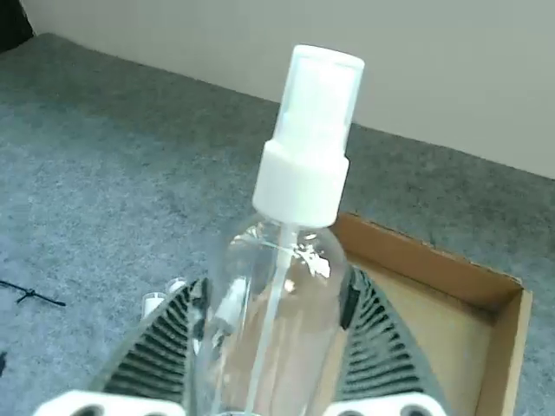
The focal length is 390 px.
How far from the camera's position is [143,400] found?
7.2cm

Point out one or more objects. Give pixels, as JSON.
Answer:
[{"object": "clear bottle", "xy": [282, 287]}]

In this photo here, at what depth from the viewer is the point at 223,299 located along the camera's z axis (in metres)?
0.112

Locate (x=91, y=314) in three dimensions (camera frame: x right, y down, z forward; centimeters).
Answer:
(-14.6, 7.9, 29.1)

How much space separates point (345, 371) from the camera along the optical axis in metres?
0.088

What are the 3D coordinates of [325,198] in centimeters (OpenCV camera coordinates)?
(1.0, -0.2, 10.3)

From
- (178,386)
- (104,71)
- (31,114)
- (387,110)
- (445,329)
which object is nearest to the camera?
(178,386)

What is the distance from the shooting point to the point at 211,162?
0.398 metres

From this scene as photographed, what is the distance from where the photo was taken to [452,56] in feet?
1.121

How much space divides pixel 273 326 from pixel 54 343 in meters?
0.240

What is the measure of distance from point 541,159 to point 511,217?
2.79 inches

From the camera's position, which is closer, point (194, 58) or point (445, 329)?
point (445, 329)

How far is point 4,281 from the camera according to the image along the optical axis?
30.8 centimetres

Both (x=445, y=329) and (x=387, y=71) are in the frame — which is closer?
(x=445, y=329)

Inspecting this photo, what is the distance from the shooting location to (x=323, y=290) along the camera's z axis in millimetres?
110

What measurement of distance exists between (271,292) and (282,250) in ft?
0.040

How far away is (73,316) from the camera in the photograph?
291mm

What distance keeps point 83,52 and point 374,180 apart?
1.481 feet
